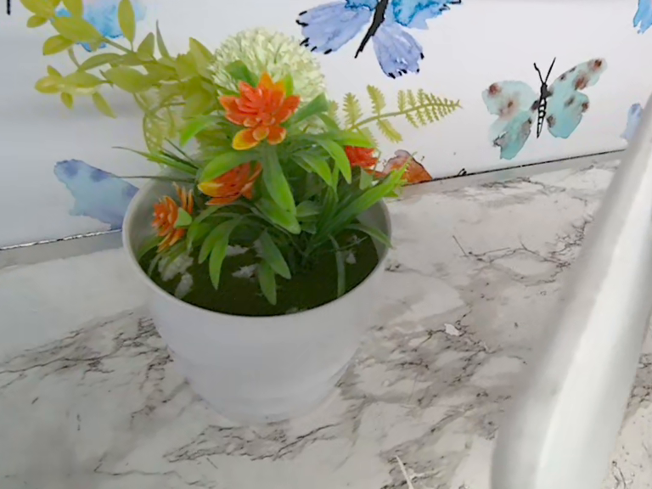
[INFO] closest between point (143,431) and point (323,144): Point (323,144)
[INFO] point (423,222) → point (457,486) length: 9 inches
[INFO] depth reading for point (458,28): 19 inches
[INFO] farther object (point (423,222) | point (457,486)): Point (423,222)
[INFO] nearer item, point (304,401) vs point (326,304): Point (326,304)
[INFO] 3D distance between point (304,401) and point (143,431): 3 inches
